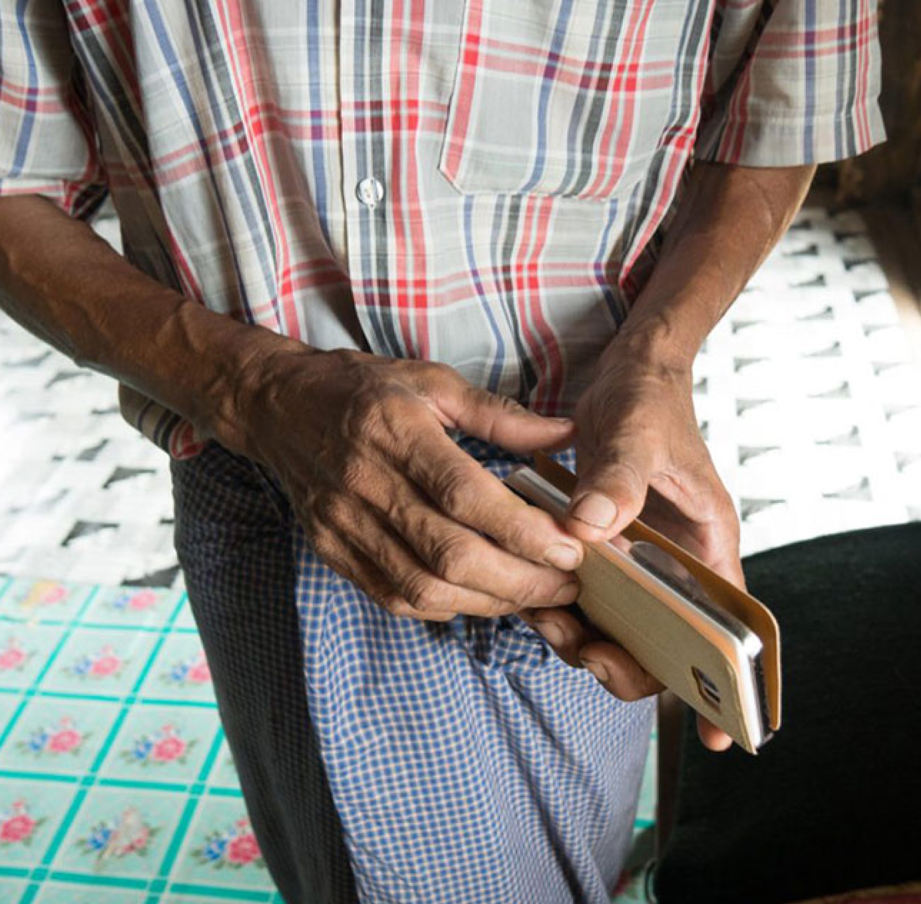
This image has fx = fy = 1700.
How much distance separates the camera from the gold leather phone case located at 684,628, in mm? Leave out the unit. 660
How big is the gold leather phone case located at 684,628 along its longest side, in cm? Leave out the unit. 14.0
